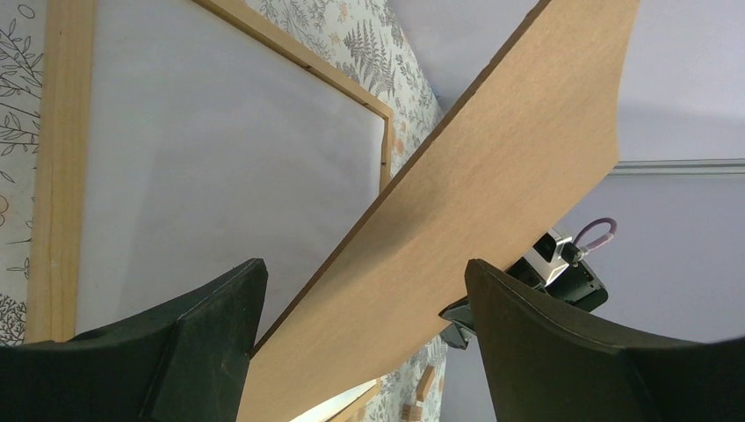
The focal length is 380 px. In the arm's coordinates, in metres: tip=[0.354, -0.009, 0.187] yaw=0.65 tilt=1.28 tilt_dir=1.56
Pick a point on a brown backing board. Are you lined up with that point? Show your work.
Brown backing board: at (47, 254)
Spot straight below the gripper: (111, 244)
Offset right in the picture ≈ -0.032 m
Offset up in the picture ≈ -0.003 m
Picture right, in the arm's axes = (cos(yaw), sin(yaw)) = (cos(0.65), sin(0.65)) = (0.796, 0.605)
Picture up, in the arm's axes = (-sin(yaw), cos(yaw)) = (-0.605, 0.796)
Move = offset right * picture right + offset up * picture up = -0.032 * (0.796, 0.605) + (-0.003) * (-0.605, 0.796) = (-0.024, -0.022) m
Goal = tip + move = (0.354, -0.009) + (-0.024, -0.022) = (0.330, -0.031) m
Length of the move = sqrt((-0.024)^2 + (-0.022)^2) = 0.033 m
Lined up (within 0.02 m)? 0.033 >= 0.02, so no
